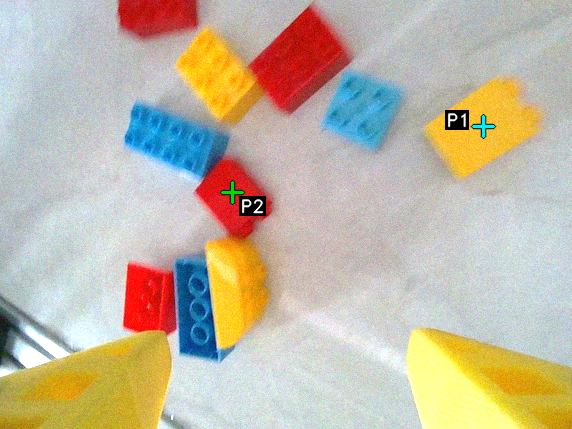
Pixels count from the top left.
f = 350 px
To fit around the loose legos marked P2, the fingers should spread 41 mm.
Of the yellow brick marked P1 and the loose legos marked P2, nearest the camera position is the yellow brick.
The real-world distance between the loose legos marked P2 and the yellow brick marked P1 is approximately 136 mm.
